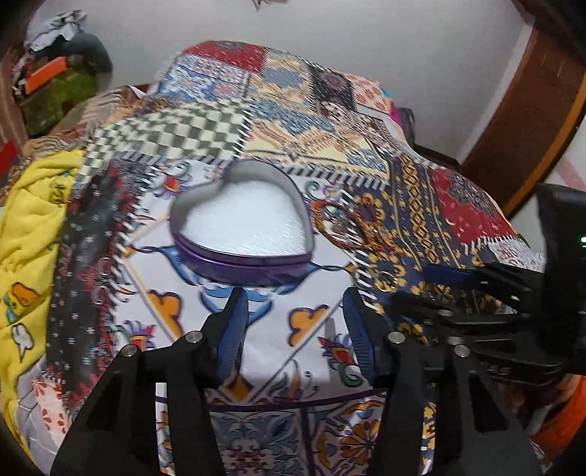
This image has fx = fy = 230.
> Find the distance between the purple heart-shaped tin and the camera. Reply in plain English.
Maybe 15.6 cm.
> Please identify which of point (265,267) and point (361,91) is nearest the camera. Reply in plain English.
Point (265,267) is in front.
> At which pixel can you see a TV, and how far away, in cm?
No TV in view, so I can't say.
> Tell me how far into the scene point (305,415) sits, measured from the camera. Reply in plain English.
The depth is 10.0 cm.
